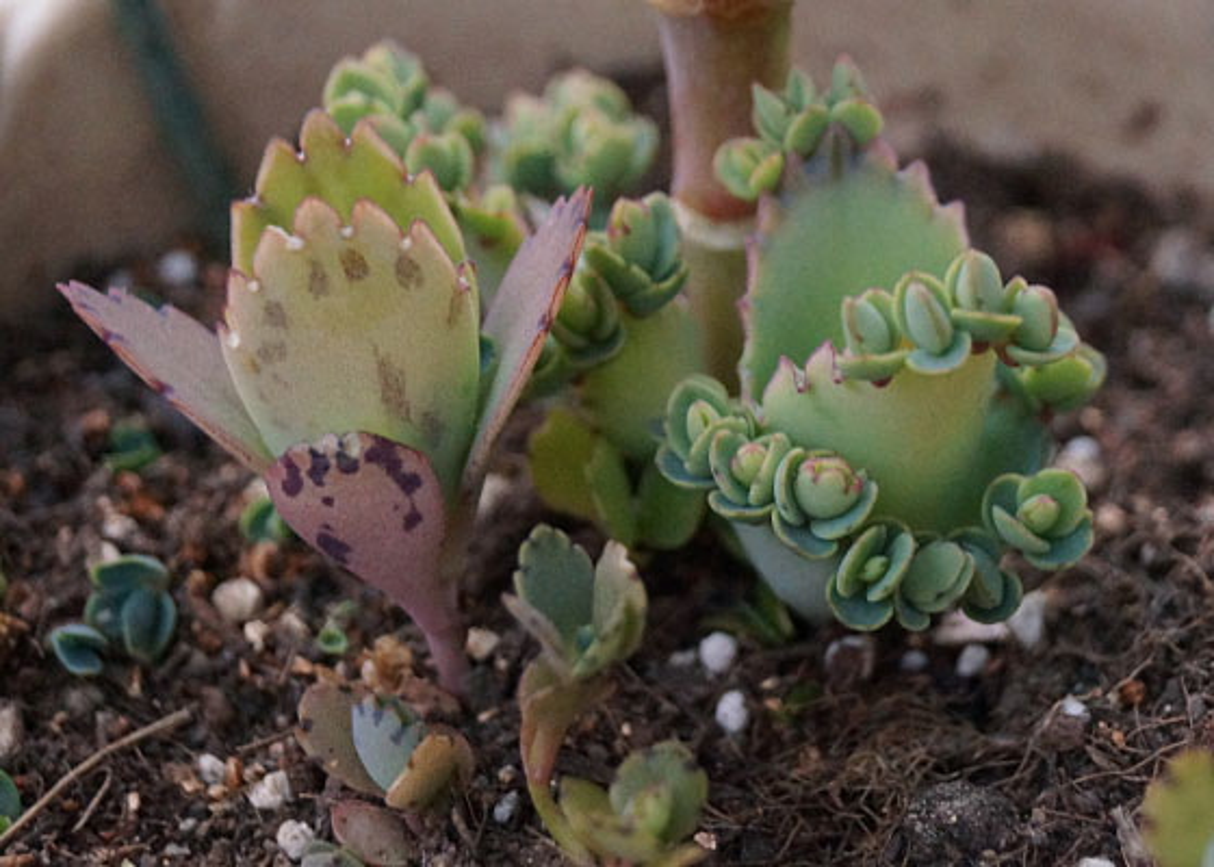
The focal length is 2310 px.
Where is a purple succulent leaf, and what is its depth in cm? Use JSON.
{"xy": [527, 315], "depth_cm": 16.7}
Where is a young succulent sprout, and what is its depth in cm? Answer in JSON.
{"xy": [356, 360], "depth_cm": 16.1}
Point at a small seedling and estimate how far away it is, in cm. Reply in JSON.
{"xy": [120, 616], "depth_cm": 19.4}
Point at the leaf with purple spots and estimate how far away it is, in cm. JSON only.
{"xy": [174, 365], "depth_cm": 16.8}
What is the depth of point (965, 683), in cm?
18.9
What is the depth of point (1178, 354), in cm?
24.0
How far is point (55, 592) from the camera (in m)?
0.200
